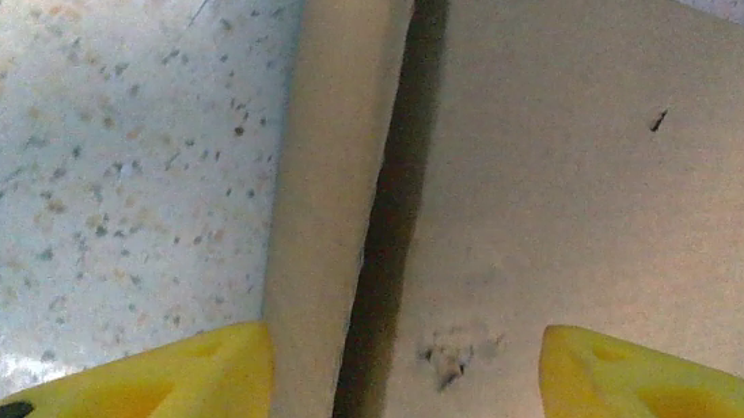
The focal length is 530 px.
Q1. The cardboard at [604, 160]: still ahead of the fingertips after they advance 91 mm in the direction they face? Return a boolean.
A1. False

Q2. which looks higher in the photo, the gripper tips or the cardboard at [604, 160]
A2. The cardboard at [604, 160].

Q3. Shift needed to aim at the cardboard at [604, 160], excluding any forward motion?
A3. 50 mm to the right, then 12 mm up.

